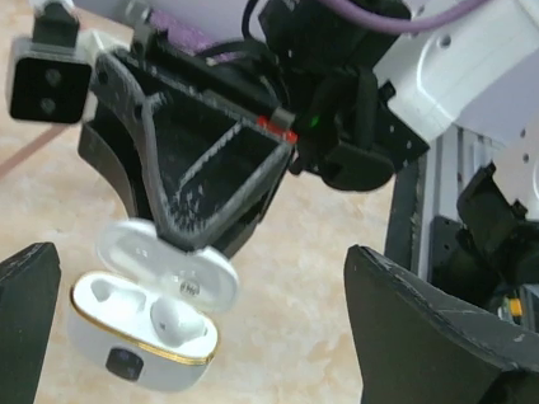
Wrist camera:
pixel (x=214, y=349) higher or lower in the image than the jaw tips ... lower
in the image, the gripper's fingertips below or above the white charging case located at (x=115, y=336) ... above
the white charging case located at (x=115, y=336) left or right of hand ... left
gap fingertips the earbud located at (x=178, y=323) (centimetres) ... 3.9
